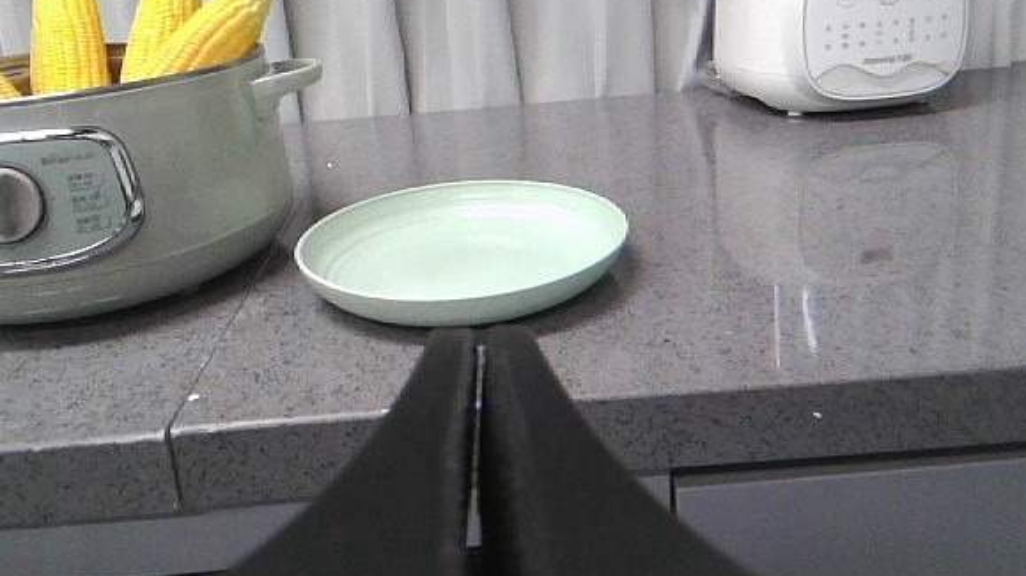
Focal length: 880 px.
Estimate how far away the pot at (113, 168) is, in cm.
48.8
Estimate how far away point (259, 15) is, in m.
0.570
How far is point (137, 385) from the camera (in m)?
0.434
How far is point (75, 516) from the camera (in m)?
0.400
